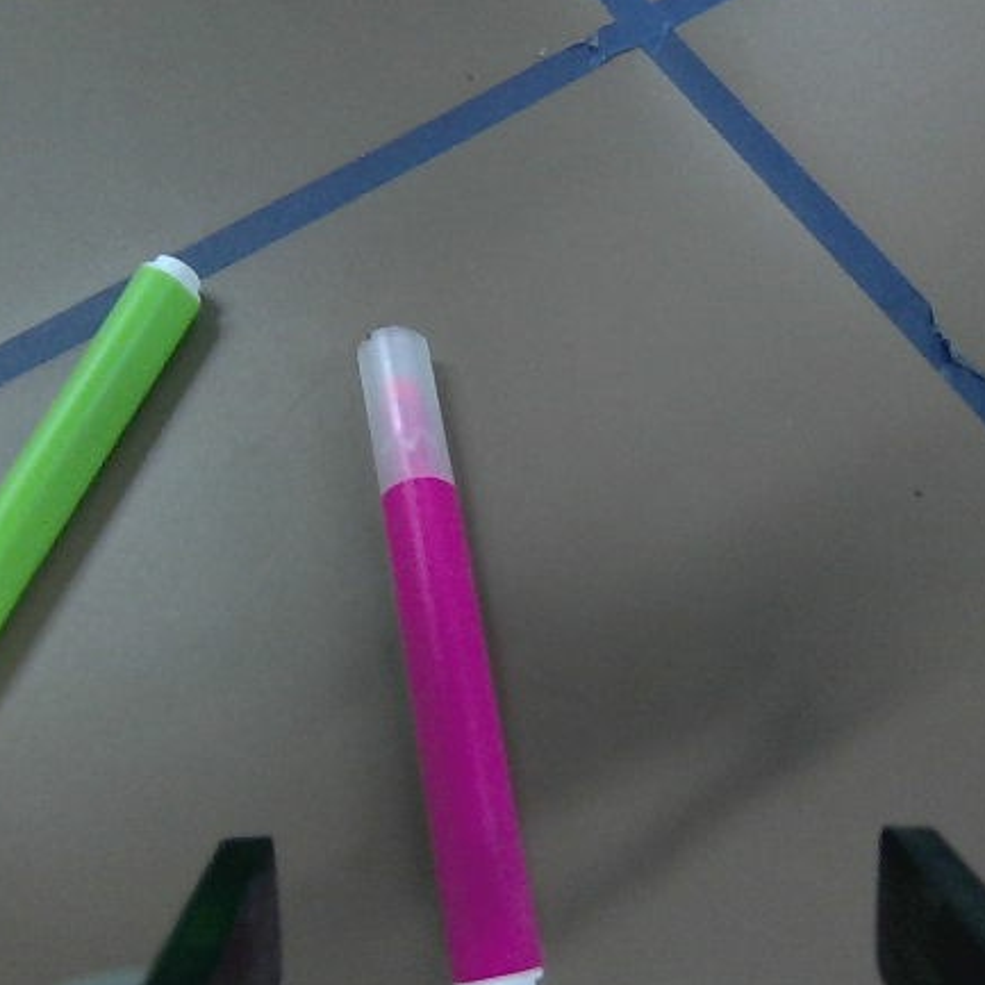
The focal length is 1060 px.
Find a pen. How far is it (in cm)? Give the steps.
Position in the image: (456, 781)
Endpoints: (408, 679), (491, 665)
Size in pixels = sqrt((491 - 408)^2 + (679 - 665)^2) = 84 px
True size ≈ 1.6 cm
Depth = focal length * true size / size in pixels = 1060 * 1.6 / 84 = 20.2 cm
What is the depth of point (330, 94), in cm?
26.6
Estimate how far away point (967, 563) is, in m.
0.214
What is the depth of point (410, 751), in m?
0.206
